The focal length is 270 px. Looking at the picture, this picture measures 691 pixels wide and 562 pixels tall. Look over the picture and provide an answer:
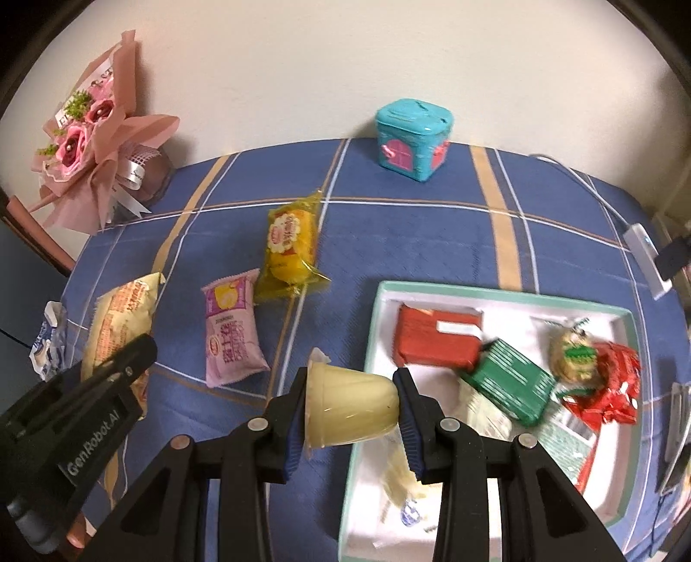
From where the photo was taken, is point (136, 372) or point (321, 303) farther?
point (321, 303)

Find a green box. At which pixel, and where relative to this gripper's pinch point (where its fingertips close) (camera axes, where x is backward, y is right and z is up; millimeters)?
(512, 383), offset (-40, 123, -24)

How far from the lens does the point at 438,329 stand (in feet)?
0.65

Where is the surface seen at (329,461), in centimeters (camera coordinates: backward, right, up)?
(-19.0, -1.6, -12.8)

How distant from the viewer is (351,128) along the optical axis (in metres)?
0.36

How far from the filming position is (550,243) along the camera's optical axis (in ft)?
0.80

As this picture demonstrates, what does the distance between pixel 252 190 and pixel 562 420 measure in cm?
44.5

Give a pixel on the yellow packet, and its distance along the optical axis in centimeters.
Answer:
(292,249), 22.6 centimeters

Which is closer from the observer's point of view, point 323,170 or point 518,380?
point 518,380

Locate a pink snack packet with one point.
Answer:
(233, 333)

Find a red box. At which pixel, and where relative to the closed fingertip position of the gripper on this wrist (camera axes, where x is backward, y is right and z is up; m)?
(436,340), offset (-0.066, 0.066, 0.009)

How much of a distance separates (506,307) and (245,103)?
0.47 metres

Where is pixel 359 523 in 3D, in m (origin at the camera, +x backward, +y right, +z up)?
(-0.161, 0.008, -0.178)

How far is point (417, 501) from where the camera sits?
0.539ft

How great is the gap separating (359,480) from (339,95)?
469mm

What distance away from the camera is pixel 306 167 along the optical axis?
1.140 ft

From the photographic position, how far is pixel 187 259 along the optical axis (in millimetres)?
303

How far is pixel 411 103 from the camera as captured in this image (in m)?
0.26

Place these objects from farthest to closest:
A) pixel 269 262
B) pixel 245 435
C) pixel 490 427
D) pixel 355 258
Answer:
pixel 355 258
pixel 269 262
pixel 490 427
pixel 245 435

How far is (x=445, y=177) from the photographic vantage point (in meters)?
0.31

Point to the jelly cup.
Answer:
[350,409]

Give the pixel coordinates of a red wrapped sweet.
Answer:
[613,381]

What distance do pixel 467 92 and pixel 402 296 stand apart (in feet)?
1.07
